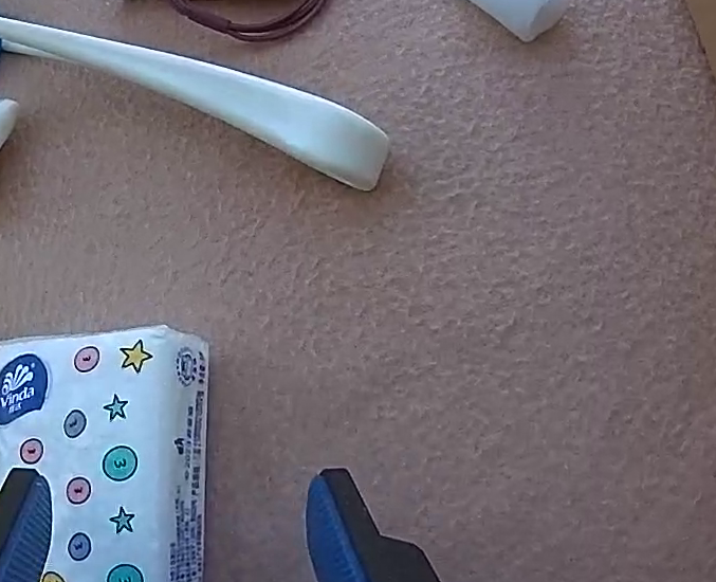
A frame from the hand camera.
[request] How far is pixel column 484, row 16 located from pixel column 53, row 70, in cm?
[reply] 14.6
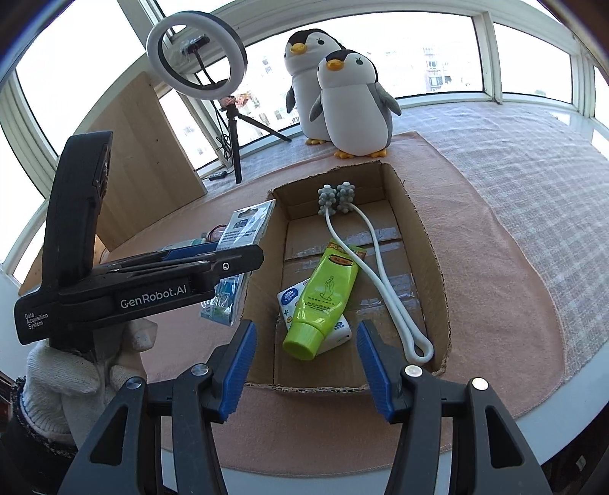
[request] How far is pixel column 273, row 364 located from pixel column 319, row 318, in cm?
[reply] 8.6
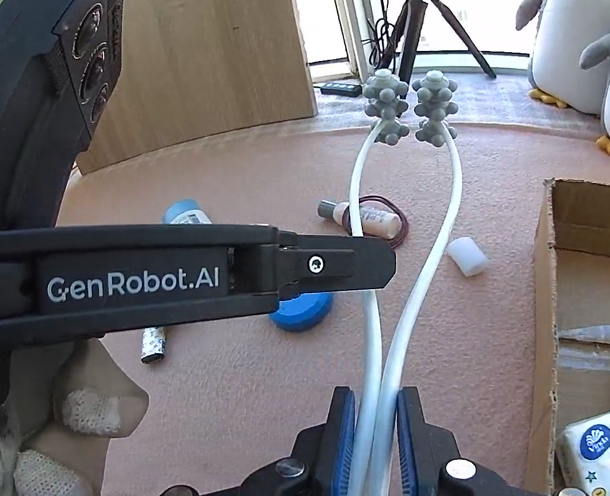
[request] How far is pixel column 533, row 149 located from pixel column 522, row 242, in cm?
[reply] 14.2
